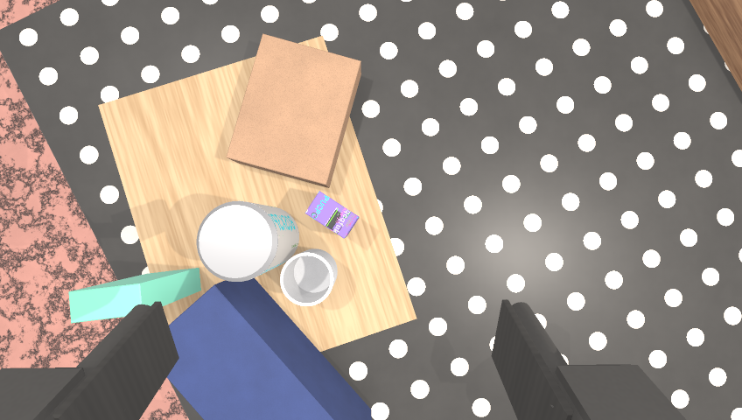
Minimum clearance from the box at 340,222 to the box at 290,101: 1.0cm
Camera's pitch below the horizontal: 87°
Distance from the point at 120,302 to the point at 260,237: 13.7cm
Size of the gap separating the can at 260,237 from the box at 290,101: 4.0cm
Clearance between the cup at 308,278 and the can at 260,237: 0.5cm
